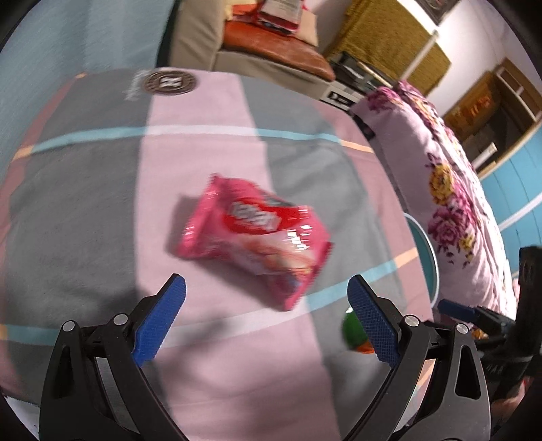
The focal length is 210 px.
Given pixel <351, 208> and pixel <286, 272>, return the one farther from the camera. Pixel <351, 208> is farther.
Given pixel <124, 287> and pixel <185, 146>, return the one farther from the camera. Pixel <185, 146> is farther.
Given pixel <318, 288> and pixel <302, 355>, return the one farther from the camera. Pixel <318, 288> is farther.
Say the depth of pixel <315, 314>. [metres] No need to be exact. Looks like 0.17 metres.
